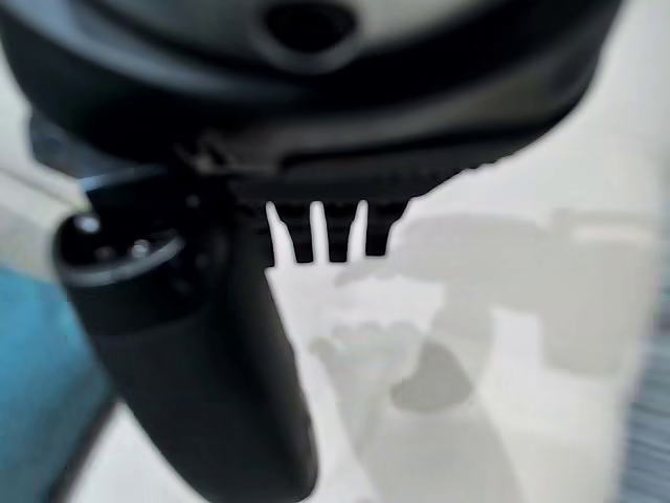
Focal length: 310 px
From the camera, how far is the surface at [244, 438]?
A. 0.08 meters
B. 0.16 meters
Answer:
A. 0.08 meters
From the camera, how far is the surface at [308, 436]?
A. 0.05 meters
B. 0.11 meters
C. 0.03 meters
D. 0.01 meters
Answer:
B. 0.11 meters
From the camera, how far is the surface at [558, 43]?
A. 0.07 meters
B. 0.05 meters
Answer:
B. 0.05 meters
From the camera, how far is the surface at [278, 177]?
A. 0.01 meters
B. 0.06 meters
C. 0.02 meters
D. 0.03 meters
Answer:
B. 0.06 meters
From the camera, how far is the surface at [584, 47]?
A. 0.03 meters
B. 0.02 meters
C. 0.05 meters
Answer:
C. 0.05 meters
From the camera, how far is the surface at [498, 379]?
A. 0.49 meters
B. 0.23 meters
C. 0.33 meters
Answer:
B. 0.23 meters
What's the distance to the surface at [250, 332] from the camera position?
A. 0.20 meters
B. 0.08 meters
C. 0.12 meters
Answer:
B. 0.08 meters
